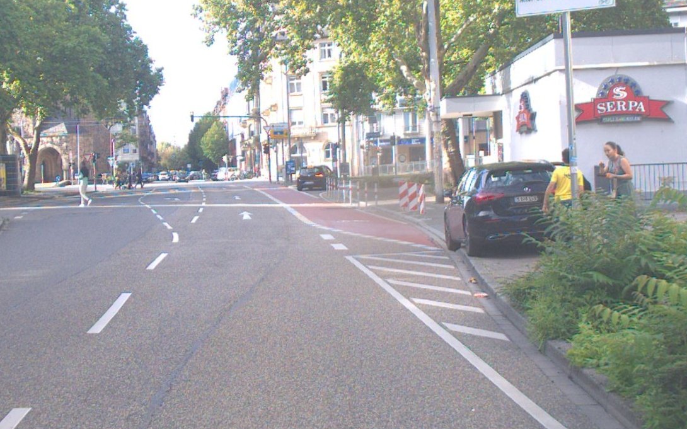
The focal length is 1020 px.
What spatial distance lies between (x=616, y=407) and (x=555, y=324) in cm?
203

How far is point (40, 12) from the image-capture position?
61.1 m

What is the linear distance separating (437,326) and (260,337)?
1779 mm

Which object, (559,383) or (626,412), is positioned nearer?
(626,412)

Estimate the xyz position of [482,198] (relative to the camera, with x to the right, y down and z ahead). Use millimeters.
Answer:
(2109, -240, 15734)

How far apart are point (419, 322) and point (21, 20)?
51049mm

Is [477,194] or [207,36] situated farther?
[207,36]

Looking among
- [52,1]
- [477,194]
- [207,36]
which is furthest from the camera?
[52,1]

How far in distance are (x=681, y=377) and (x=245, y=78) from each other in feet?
144

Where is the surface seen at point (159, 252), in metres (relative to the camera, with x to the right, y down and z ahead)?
(-3.37, 0.67, 18.46)

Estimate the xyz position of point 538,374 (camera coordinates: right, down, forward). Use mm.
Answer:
(1415, 1106, 7587)

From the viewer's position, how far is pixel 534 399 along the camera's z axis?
681 cm

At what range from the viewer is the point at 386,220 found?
27958mm

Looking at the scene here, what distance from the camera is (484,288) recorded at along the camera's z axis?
1295 cm

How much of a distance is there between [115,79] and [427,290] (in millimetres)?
61013

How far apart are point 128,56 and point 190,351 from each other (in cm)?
6554

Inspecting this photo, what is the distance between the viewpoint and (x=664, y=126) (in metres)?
27.0

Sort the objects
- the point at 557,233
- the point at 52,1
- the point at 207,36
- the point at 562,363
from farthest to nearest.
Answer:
the point at 52,1
the point at 207,36
the point at 557,233
the point at 562,363

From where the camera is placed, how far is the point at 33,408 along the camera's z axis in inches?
257

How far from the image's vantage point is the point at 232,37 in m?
45.5

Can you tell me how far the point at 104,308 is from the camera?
11110 mm

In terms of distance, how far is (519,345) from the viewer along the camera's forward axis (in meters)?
8.95

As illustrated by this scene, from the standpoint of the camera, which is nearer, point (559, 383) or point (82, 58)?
point (559, 383)
